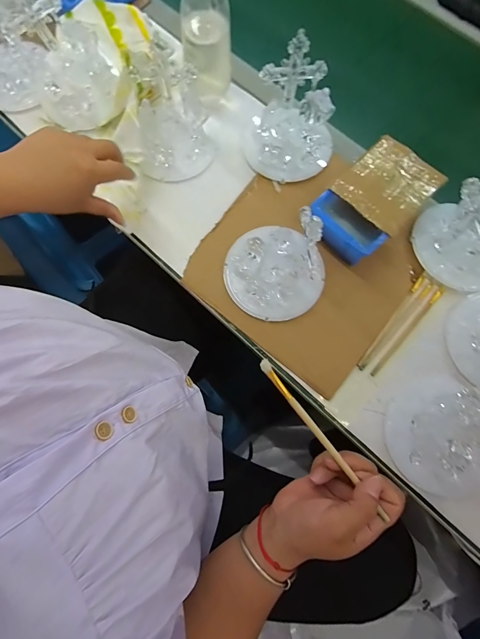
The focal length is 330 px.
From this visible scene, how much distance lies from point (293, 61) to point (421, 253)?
29.8 centimetres

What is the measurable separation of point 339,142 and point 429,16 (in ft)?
1.172

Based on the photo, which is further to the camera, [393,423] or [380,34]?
[380,34]

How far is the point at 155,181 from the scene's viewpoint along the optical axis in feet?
1.545

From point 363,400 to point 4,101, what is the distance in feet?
2.202

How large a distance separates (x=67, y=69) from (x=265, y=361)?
516 mm

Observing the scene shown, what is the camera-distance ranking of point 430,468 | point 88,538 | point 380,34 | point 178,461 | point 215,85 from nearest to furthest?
point 88,538, point 178,461, point 430,468, point 215,85, point 380,34

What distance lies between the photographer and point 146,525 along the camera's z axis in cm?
22.2

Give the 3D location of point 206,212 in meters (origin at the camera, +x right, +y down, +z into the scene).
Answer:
(-0.047, -0.152, 0.465)

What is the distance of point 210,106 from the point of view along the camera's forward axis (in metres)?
0.506

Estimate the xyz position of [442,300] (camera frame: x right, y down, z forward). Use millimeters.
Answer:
(271, -26, 445)

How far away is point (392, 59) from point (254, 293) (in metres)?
0.614

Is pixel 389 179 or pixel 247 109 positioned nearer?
pixel 389 179

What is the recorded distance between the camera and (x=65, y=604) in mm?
177

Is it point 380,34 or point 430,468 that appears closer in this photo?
point 430,468

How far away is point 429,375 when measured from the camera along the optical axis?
0.415 metres

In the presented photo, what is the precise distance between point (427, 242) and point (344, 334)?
17.8 centimetres

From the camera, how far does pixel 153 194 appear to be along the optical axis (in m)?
0.469

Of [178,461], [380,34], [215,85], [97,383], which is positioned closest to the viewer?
[97,383]

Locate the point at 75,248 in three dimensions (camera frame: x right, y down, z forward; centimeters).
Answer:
(-52.3, -22.8, 103.6)

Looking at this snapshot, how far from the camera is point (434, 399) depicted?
15.82 inches

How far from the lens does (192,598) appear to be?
310 millimetres

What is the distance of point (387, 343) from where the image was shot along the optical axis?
0.428 m
